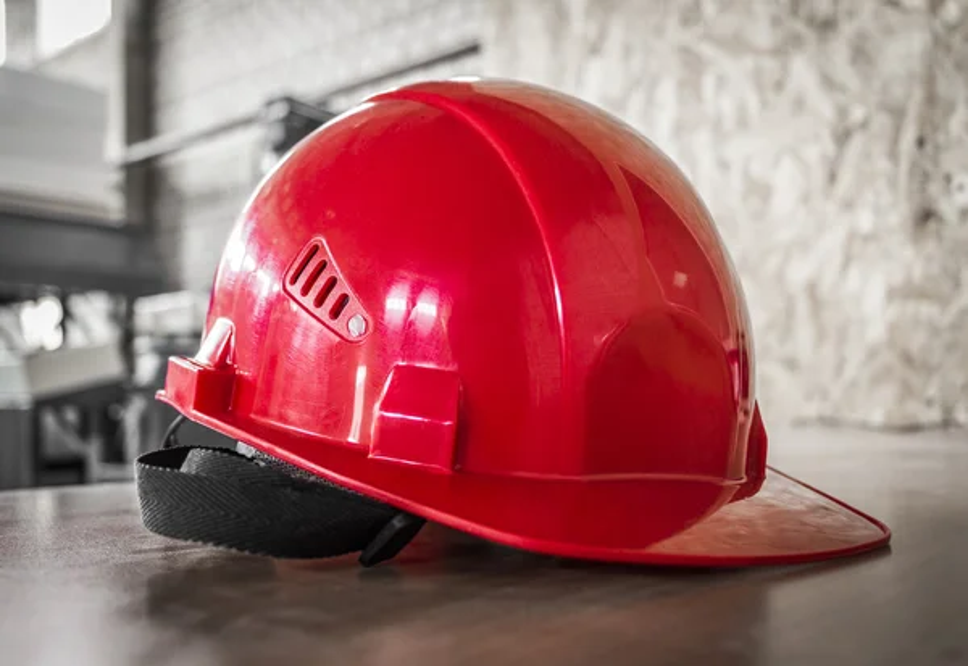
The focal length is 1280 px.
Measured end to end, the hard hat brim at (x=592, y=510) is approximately 268 millimetres.
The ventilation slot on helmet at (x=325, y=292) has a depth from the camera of 490 millimetres.
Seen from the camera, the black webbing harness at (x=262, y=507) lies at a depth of 450 millimetres.
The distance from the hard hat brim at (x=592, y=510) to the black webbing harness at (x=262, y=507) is 118 millimetres.
